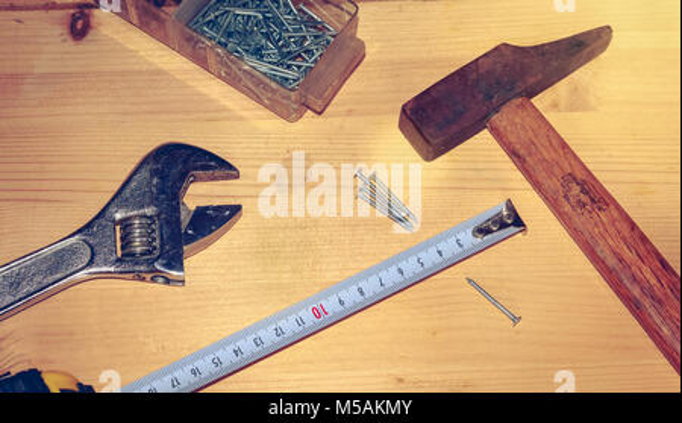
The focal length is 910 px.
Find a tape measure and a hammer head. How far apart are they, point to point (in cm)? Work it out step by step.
Tape measure: pixel (331, 303), depth ~ 39.9 cm
Hammer head: pixel (491, 88), depth ~ 40.2 cm
Gap across the image ~ 11.9 cm
Depth gap = 40.2 - 39.9 = 0.3 cm
Total distance = sqrt(gap across the image**2 + depth gap**2) = sqrt(11.9**2 + 0.3**2) = 11.9 cm
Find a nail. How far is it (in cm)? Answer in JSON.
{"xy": [494, 302], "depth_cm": 40.3}
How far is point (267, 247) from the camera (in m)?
0.41
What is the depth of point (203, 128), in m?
0.42
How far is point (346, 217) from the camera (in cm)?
41.4
